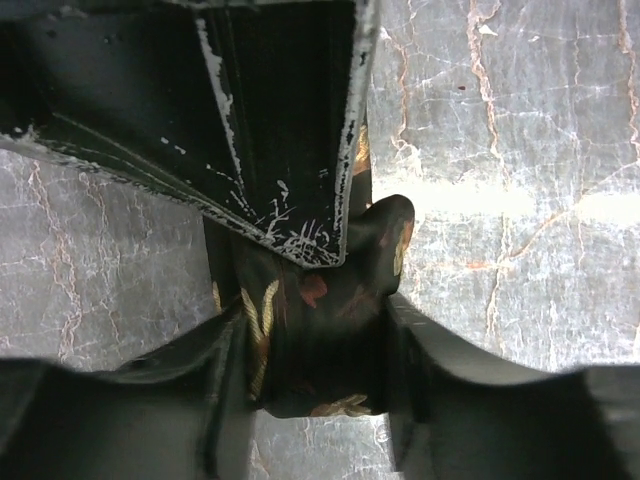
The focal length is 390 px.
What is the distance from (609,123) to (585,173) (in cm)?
2.6

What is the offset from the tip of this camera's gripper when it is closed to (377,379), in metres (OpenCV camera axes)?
(0.018, 0.024, -0.027)

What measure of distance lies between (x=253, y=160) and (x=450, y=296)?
0.116 m

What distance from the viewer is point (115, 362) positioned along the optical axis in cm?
15.7

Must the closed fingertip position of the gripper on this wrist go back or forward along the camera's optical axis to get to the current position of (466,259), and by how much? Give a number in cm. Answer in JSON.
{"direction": "forward", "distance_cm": 2.1}

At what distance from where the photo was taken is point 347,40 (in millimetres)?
62

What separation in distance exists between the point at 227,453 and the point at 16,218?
0.133m

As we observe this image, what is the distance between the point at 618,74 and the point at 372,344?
17.1 cm

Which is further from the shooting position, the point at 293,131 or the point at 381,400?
the point at 381,400

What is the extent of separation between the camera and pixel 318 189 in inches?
3.75

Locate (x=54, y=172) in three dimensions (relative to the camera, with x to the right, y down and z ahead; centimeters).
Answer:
(-10.9, -2.8, 15.6)

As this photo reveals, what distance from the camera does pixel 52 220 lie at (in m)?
0.156

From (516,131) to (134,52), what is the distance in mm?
160

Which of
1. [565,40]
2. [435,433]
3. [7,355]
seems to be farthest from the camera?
[565,40]

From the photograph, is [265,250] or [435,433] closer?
[435,433]

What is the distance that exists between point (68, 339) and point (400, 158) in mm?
155

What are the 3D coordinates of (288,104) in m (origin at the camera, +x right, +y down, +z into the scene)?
(-0.007, -0.027, 0.077)

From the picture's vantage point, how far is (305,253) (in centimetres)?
11.1

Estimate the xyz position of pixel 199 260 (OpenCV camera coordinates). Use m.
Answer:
(-0.052, 0.008, 0.161)

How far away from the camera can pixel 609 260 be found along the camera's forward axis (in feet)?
0.578

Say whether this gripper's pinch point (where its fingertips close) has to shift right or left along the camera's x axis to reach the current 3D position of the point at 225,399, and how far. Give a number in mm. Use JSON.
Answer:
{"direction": "left", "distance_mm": 21}

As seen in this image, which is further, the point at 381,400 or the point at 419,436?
the point at 381,400

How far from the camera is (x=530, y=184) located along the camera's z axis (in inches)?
6.82

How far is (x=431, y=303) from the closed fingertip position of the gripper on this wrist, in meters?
0.052

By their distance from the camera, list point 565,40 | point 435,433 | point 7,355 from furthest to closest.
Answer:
point 565,40 > point 7,355 > point 435,433

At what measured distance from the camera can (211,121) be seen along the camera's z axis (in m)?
0.078

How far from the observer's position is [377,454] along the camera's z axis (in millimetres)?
166
